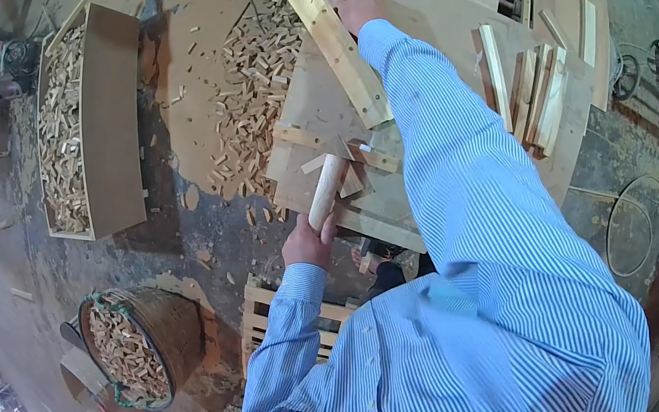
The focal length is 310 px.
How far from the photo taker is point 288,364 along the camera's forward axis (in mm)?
424

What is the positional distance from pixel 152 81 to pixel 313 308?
1.726 m

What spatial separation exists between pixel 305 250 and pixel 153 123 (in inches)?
61.18

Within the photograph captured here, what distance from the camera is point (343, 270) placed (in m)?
1.553

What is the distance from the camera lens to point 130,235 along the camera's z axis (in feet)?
5.928

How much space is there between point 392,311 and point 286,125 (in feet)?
1.279

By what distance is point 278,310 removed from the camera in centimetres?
52.3

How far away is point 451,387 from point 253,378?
1.054 ft

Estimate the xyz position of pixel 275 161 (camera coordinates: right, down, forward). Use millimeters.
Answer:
(-110, -91, 620)

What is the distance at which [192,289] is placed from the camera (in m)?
1.748

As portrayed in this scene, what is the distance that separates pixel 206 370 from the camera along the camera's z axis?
1907 millimetres

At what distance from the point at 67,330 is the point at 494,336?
2884mm

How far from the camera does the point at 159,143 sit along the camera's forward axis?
5.299 feet

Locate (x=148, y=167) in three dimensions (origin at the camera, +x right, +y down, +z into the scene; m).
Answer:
(-1.109, -0.245, 1.656)

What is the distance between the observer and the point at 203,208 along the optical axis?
64.02 inches

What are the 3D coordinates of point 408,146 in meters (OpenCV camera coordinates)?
(0.095, -0.071, 0.357)

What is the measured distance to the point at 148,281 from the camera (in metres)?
1.788
